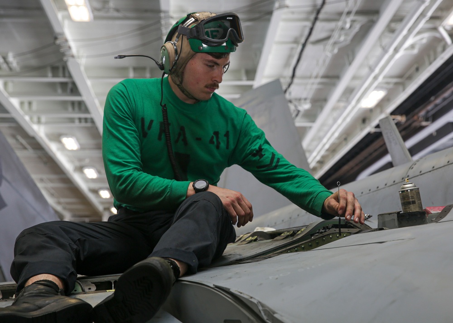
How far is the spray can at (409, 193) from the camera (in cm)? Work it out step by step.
Endpoints: (407, 178), (412, 212)
Real size ≈ 12.3 cm
Apparent size = √((412 − 407)² + (212 − 178)²) = 34 px
Focal length ≈ 410 px
Depth = focal length × real size ÷ apparent size = 410 × 12.3 ÷ 34 = 148.3 cm
